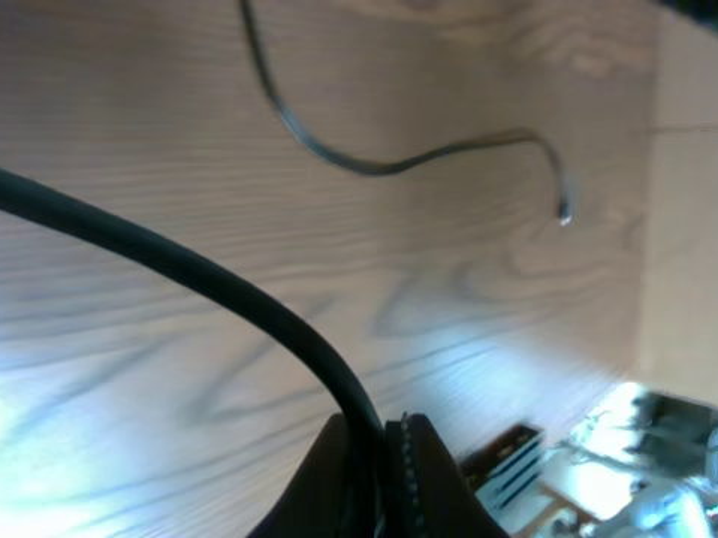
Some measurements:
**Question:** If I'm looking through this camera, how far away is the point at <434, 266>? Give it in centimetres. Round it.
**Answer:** 39

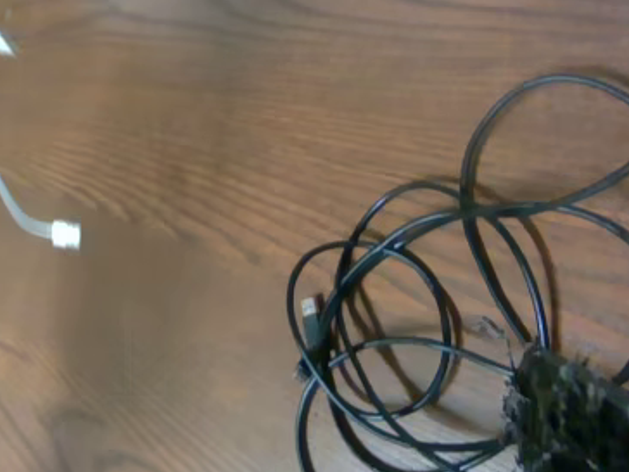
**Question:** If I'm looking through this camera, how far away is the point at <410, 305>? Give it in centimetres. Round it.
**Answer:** 37

